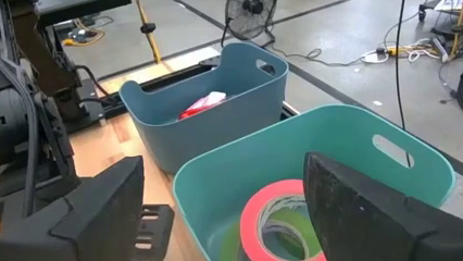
Q1. In image space from the wrist cam, does the gripper go up or down toward the smooth plastic green bin seen at column 224, row 175?
A1. Down

Q2. How far forward must the end effector still travel before its fingertips draw even with the smooth plastic green bin seen at column 224, row 175?
A2. 30.5 cm

